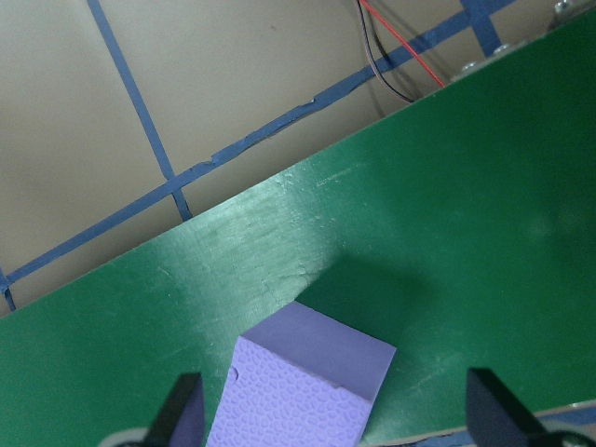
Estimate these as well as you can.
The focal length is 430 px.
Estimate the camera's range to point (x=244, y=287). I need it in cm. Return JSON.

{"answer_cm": 24}

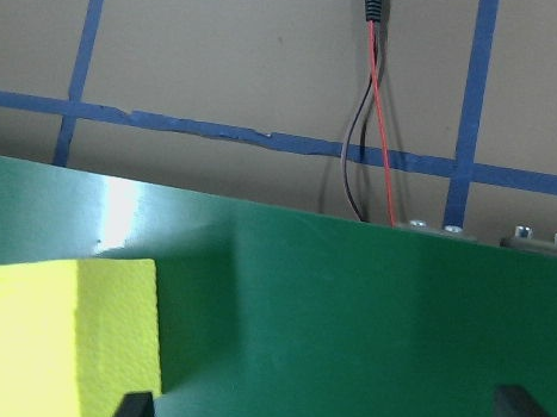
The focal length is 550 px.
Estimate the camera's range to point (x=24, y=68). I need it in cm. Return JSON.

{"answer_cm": 36}

